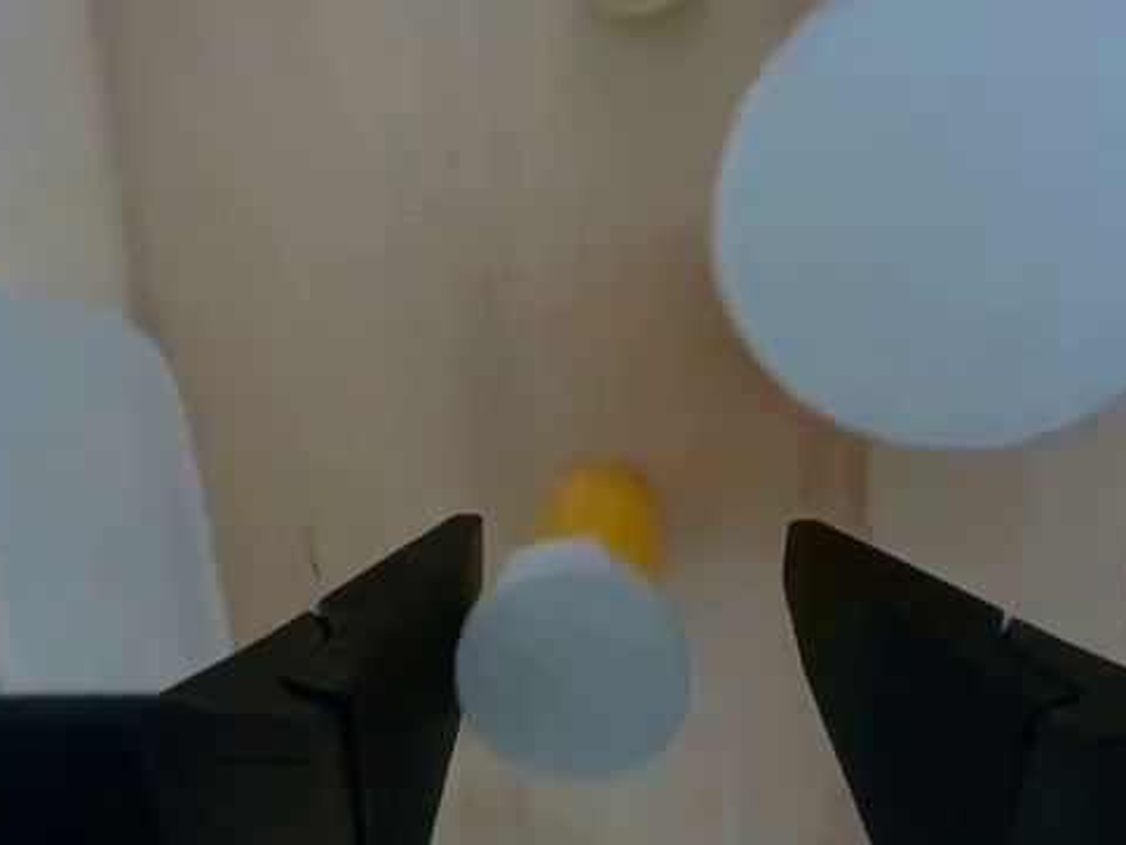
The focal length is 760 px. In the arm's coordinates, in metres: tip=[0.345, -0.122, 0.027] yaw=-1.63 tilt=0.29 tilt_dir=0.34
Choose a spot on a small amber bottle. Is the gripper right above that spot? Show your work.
Small amber bottle: at (573, 646)
Spot straight below the gripper: (648, 563)
Offset right in the image ≈ -0.008 m
Offset up in the image ≈ -0.004 m
Image right, in the arm's axes = (cos(yaw), sin(yaw)) = (cos(-1.63), sin(-1.63)) = (-0.059, -0.998)
Image up, in the arm's axes = (-sin(yaw), cos(yaw)) = (0.998, -0.059)
Move = offset right * image right + offset up * image up = -0.008 * (-0.059, -0.998) + (-0.004) * (0.998, -0.059) = (-0.004, 0.008) m
Goal = tip + move = (0.345, -0.122) + (-0.004, 0.008) = (0.341, -0.114) m
Length of the move = sqrt((-0.004)^2 + 0.008^2) = 0.009 m
Lined up (within 0.02 m)? 0.009 < 0.02, so yes
